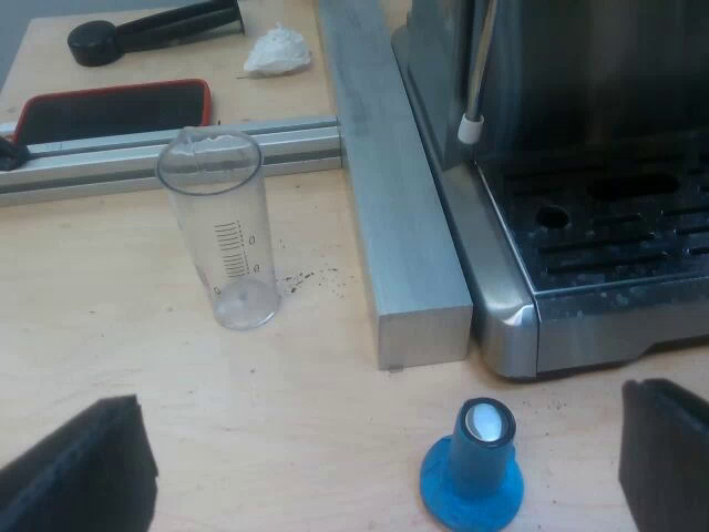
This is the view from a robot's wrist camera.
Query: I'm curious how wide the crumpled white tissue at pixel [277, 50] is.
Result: About 5.2 centimeters.
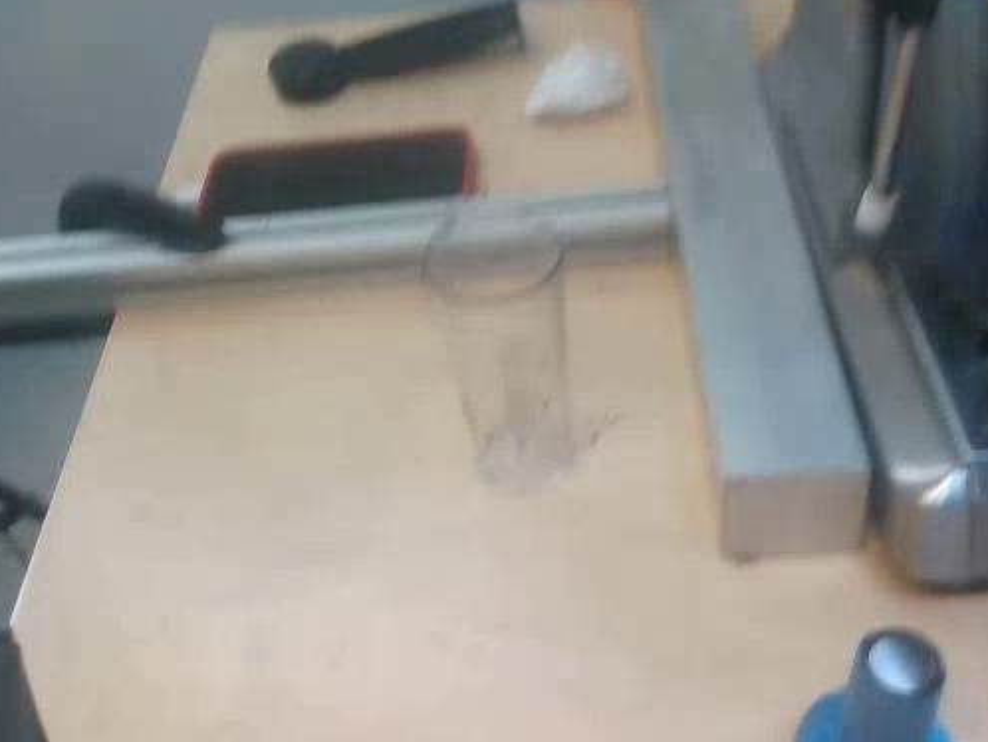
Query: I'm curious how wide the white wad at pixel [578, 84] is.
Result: About 4.9 centimeters.
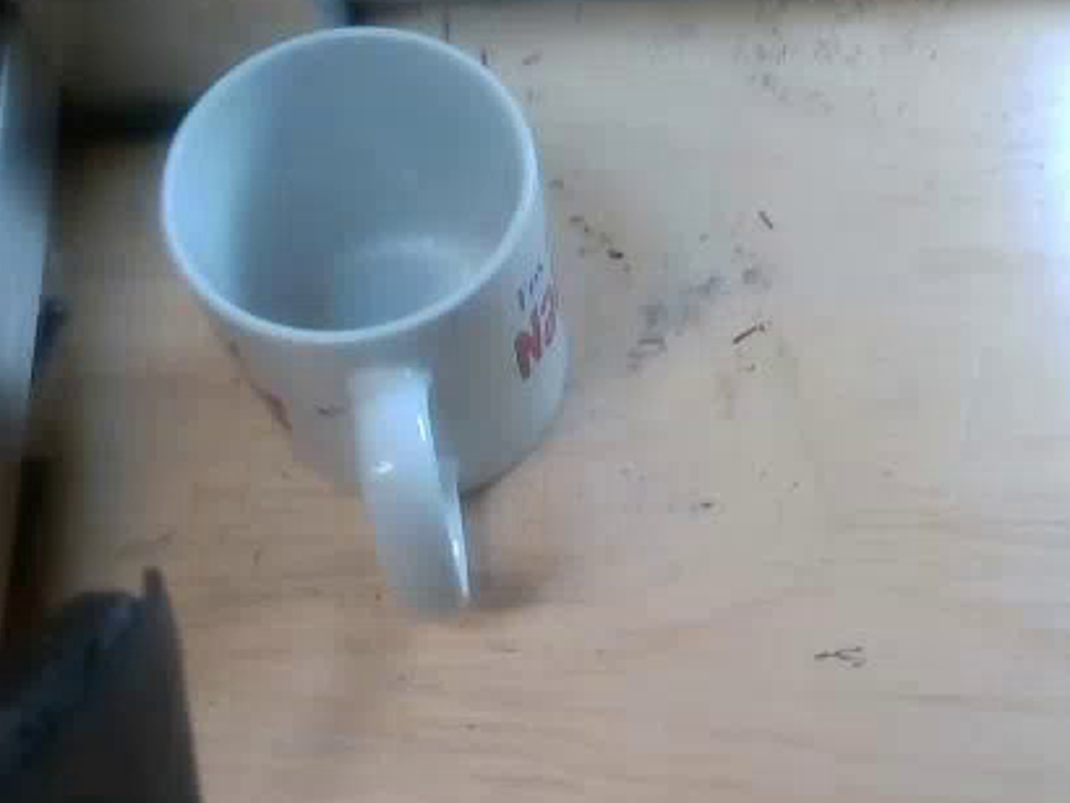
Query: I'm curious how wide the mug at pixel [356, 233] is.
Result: About 7.9 centimeters.
